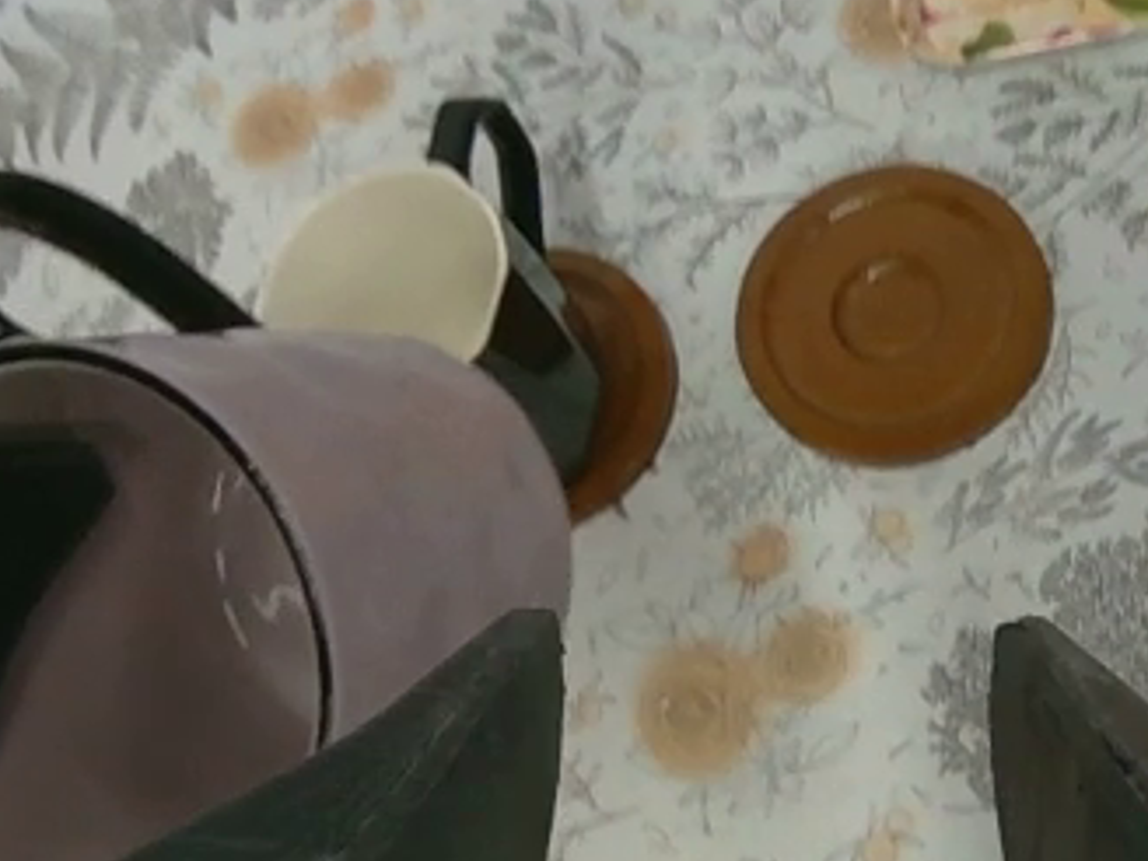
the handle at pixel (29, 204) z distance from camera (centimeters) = 24.6
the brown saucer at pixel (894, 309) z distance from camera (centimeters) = 52.3
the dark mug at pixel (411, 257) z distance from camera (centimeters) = 45.6
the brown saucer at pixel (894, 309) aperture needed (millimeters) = 108
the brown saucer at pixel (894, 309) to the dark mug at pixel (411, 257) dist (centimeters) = 16.5
